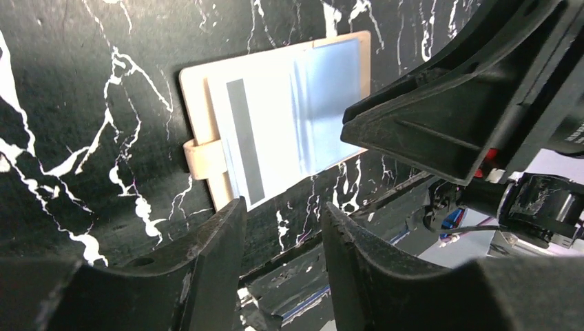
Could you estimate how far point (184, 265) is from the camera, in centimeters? approx. 6.8 cm
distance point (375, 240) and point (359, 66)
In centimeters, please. approx. 18.2 cm
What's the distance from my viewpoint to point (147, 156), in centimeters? approx. 17.0 cm
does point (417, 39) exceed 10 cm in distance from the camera yes
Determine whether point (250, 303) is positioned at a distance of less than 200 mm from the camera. no
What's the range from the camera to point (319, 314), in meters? approx. 0.330 m
